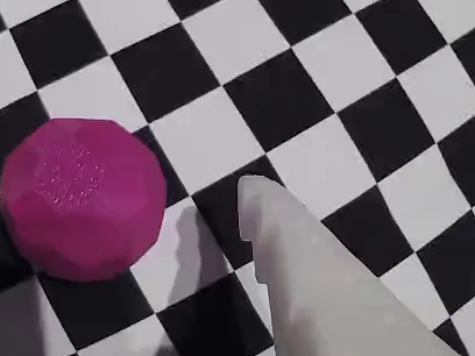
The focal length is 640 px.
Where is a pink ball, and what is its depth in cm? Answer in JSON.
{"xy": [84, 196], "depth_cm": 11.3}
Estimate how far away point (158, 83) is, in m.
0.155
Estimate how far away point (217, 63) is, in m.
0.157
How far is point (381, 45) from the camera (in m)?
0.159
